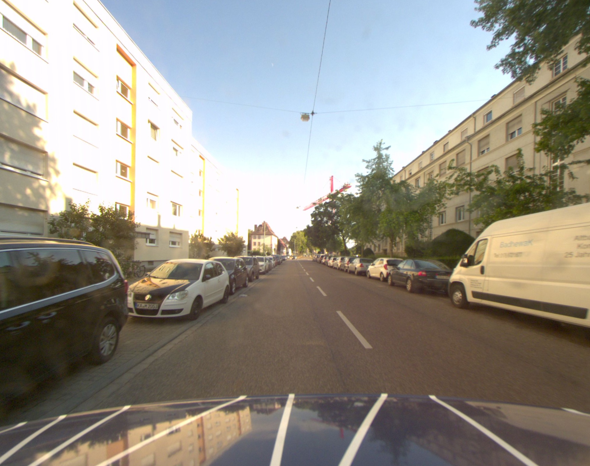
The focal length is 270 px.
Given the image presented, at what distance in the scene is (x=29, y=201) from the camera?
12118mm

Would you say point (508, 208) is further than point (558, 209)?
Yes

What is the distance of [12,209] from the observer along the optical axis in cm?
1160

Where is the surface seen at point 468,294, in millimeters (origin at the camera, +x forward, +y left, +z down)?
(7297, -4668, 1676)

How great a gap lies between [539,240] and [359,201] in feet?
80.2

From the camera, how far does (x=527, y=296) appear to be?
5.48 meters

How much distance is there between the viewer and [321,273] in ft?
76.3

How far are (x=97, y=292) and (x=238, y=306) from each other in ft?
18.2

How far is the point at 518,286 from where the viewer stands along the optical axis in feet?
18.8

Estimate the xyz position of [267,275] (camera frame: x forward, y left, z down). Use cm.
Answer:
(2309, 232, 365)

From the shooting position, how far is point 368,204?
2811 cm

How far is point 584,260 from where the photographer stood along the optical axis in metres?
4.55

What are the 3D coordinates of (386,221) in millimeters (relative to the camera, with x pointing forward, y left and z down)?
(24628, -8126, -979)

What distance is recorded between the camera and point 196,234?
33.7m

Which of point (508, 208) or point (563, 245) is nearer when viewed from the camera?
point (563, 245)

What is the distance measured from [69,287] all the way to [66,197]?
13287 millimetres

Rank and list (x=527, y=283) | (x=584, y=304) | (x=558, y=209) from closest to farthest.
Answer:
(x=584, y=304), (x=527, y=283), (x=558, y=209)

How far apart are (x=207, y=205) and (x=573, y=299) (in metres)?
39.4

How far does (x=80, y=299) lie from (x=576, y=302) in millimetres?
7526

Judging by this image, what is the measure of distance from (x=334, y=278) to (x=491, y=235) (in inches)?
475

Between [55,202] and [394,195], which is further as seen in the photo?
[394,195]

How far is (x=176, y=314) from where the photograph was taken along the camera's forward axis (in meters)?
5.80

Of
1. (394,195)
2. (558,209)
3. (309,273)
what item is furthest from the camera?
(394,195)
